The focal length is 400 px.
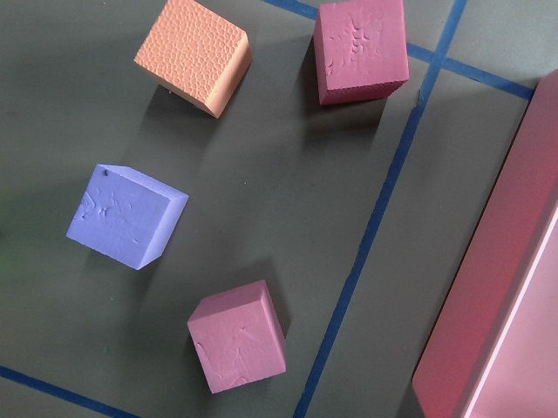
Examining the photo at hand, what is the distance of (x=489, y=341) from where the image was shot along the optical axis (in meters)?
0.272

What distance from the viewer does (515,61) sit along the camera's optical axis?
348mm

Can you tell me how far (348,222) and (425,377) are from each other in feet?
0.480

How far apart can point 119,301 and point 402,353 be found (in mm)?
259

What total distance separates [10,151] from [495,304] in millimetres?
414

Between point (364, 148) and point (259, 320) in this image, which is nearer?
point (259, 320)

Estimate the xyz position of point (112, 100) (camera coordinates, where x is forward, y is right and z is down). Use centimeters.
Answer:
(35.2, -14.6, -9.4)

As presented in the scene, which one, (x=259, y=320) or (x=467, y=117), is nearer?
(x=259, y=320)

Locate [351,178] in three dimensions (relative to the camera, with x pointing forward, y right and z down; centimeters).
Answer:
(35.5, 6.3, -2.6)

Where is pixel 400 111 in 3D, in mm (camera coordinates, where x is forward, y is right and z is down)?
(351, 105, -84)

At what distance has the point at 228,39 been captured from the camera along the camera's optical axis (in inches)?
11.42

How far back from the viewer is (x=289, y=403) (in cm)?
36.7

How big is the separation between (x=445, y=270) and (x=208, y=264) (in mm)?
211

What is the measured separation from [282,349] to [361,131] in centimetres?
19.5

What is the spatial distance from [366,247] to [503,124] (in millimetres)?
160

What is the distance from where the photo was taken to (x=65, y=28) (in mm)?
349

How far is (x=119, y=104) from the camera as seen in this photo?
35.2 centimetres

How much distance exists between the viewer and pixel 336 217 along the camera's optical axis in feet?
1.171

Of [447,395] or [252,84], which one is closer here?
[447,395]

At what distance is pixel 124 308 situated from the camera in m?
0.363

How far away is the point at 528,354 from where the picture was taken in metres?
0.361
